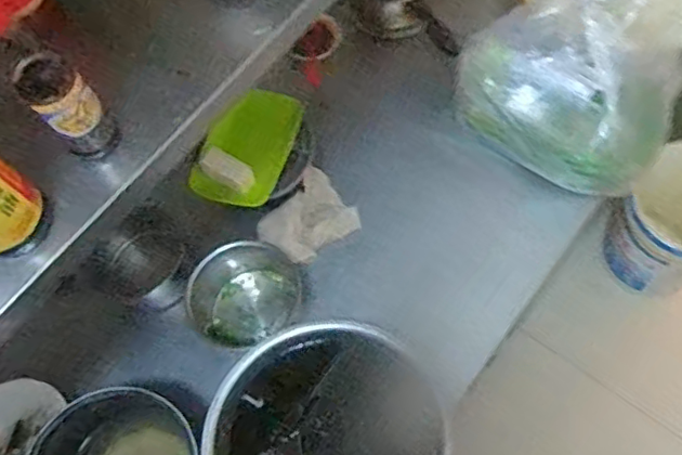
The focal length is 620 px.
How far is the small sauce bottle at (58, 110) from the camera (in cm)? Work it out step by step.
Opposite edges: (22, 58), (112, 148)
Actual span: about 10.2 cm
Span in pixels = sqrt((112 - 22)^2 + (148 - 58)^2) = 127 px
Distance from the camera = focal length * actual span / span in pixels = 620 * 10.2 / 127 = 49.8 cm
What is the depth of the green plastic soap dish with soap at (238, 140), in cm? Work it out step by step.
Opposite edges: (273, 91), (222, 204)
Actual span: about 16.9 cm
Span in pixels = sqrt((273 - 222)^2 + (204 - 91)^2) = 124 px
Distance from the camera = focal length * actual span / span in pixels = 620 * 16.9 / 124 = 84.5 cm
